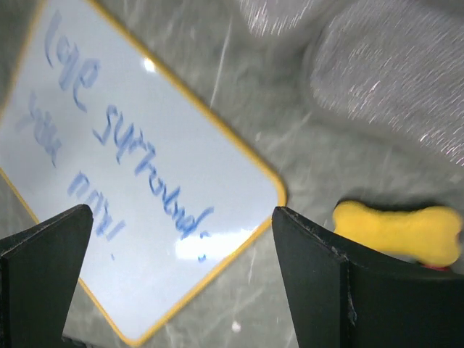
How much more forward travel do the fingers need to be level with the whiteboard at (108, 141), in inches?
Close to 6.4 in.
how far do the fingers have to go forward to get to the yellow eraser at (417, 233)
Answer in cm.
1.8 cm from the fingertips.
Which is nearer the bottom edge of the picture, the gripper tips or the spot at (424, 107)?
The gripper tips are closer to the bottom edge than the spot at (424, 107).
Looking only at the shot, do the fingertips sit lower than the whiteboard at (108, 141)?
Yes.
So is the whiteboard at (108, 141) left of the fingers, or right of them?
The whiteboard at (108, 141)? left.
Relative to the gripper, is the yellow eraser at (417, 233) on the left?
No
